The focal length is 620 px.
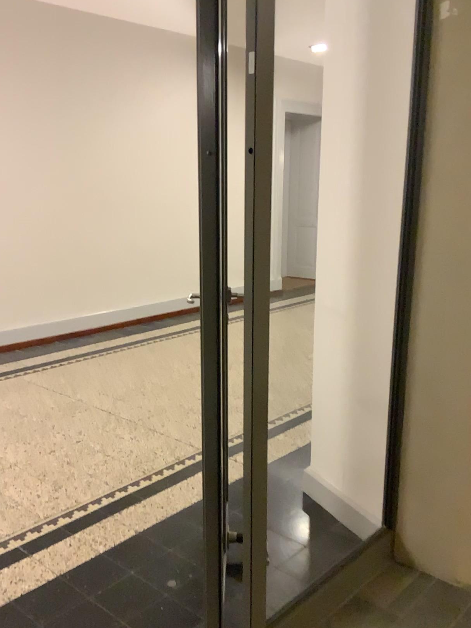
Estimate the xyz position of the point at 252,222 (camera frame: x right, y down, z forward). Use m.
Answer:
(0.05, -0.27, 1.80)

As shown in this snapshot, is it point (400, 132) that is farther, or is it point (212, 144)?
point (400, 132)

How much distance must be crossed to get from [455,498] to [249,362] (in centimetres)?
111

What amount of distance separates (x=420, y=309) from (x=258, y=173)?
0.89 m

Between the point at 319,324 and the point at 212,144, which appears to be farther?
the point at 319,324

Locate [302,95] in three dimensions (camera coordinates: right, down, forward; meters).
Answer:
(0.41, -1.36, 3.87)

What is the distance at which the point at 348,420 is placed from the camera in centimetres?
265

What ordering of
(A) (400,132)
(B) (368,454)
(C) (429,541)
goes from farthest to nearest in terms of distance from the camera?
(B) (368,454)
(C) (429,541)
(A) (400,132)

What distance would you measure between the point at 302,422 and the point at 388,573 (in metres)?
0.94

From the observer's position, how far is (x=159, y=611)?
2.15 meters

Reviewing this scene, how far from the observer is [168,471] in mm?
3198

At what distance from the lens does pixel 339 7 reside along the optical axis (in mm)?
2496

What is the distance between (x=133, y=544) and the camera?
8.35 feet

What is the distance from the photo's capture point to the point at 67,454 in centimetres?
339

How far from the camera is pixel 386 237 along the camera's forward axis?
2.35 meters

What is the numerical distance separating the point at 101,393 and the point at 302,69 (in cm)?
254

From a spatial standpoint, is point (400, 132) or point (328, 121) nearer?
point (400, 132)

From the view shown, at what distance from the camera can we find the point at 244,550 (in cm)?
185

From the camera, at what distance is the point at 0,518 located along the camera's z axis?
8.99 feet

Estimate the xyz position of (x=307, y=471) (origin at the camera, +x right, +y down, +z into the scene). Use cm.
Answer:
(34, 75, 291)

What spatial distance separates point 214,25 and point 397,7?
95cm

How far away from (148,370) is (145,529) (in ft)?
7.46

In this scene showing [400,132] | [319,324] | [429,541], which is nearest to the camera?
[400,132]
